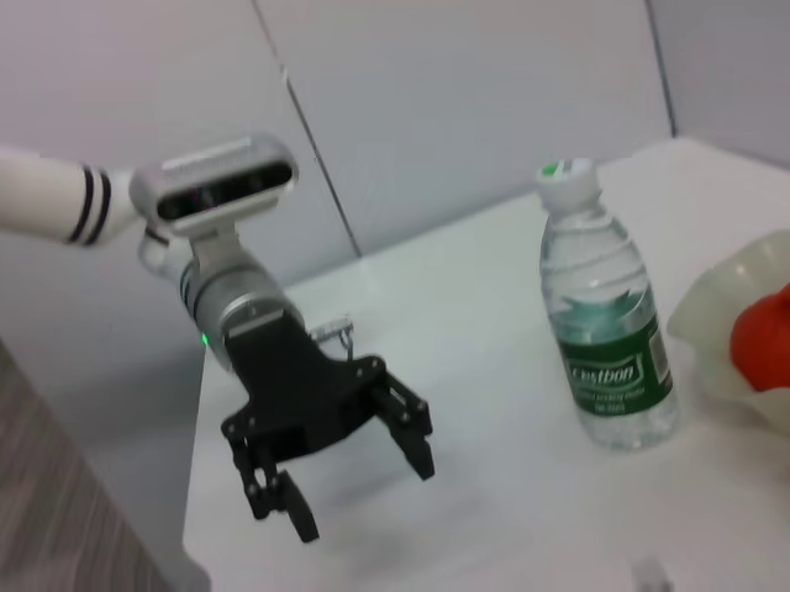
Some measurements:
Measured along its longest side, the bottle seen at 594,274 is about 0.18 m.
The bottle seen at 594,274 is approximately 0.06 m in width.
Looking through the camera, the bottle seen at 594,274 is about 0.40 m away.
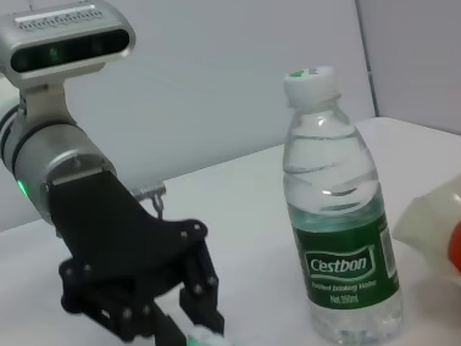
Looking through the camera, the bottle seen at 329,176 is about 0.45 m away.
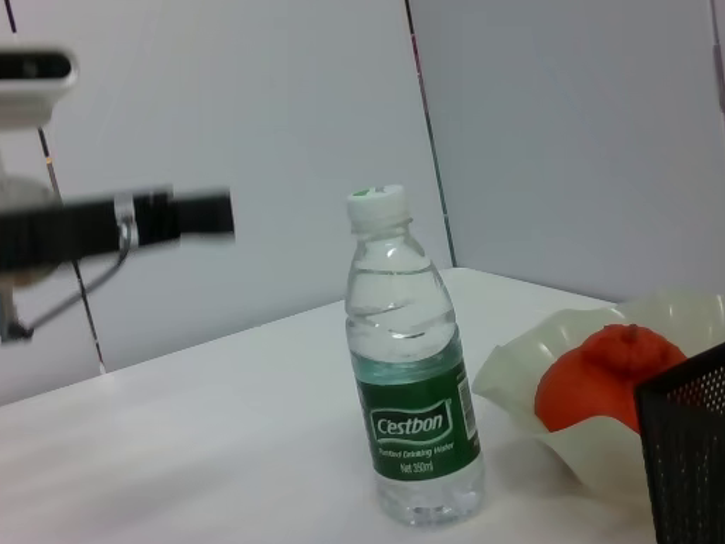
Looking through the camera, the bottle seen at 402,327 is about 0.43 m away.
